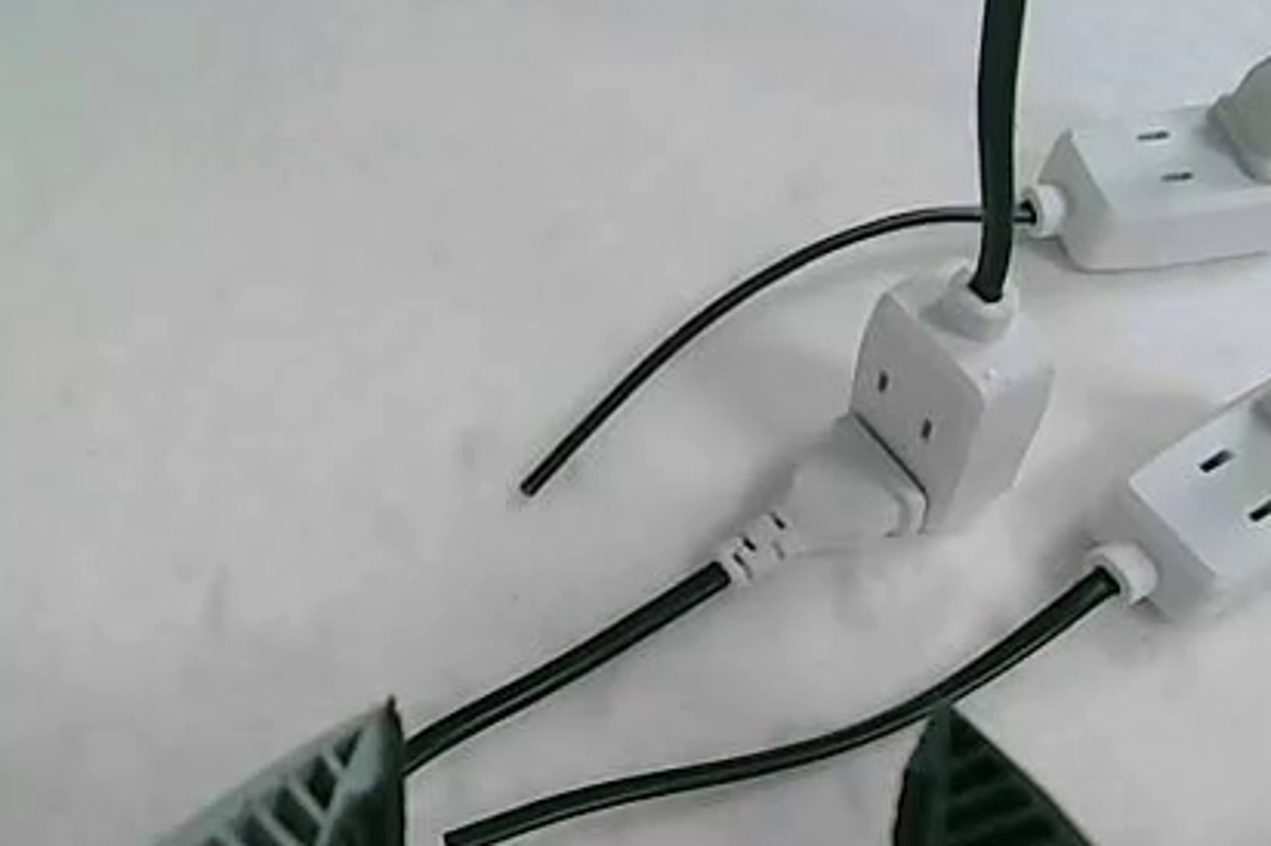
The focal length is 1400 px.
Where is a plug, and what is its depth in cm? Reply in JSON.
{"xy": [951, 384], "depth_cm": 21.2}
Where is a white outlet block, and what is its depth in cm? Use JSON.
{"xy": [1155, 192], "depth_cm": 25.4}
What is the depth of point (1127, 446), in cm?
24.0
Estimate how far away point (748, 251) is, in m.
0.256
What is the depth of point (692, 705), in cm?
22.0
